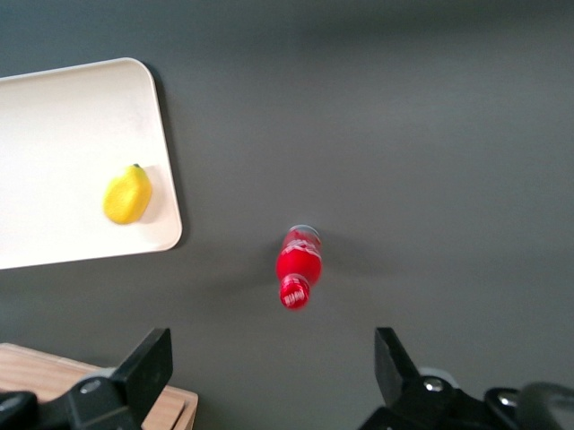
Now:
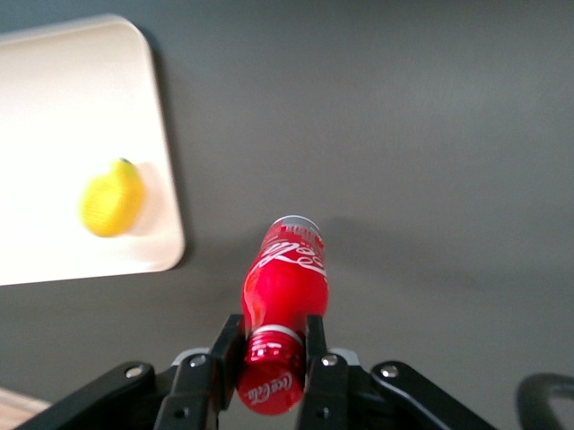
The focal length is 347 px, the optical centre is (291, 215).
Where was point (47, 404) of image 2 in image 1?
[72, 361]
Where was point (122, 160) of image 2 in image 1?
[134, 166]
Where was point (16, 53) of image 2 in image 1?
[48, 82]
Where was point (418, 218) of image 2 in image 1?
[358, 206]
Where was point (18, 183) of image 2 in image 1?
[48, 183]
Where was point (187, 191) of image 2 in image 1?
[184, 188]
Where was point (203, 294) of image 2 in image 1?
[197, 267]
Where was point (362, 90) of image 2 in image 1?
[315, 111]
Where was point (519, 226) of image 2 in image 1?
[431, 210]
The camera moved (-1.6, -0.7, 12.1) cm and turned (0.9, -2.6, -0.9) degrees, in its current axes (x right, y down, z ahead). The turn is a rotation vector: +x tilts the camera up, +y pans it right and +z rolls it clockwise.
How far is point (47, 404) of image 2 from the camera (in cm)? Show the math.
Same point in image 1: (72, 361)
Lens distortion: small
With the camera's turn undone = (72, 361) rotated by (-0.9, 2.6, 0.9) degrees = (90, 360)
Parallax in y = 360 − 404 = -44 px
Pixels from centre = 360 − 215 = 145 px
Depth = (focal length × move down − pixels from centre × move ahead) ÷ parallax = (347 × (-0.7) − 145 × 12.1) ÷ (-44) = (-242.9 − 1754.5) ÷ (-44) = -1997.4 ÷ (-44) = 45.4 cm
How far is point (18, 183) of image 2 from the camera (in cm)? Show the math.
Same point in image 1: (48, 183)
Lens distortion: small
With the camera's turn undone = (48, 183) rotated by (-0.9, 2.6, 0.9) degrees = (72, 186)
Parallax in x = 72 − 18 = 54 px
Pixels from centre = 72 − 291 = -219 px
Depth = (focal length × move right − pixels from centre × move ahead) ÷ parallax = (347 × (-1.6) − (-219) × 12.1) ÷ 54 = (-555.2 − (-2649.9)) ÷ 54 = 2094.7 ÷ 54 = 38.8 cm
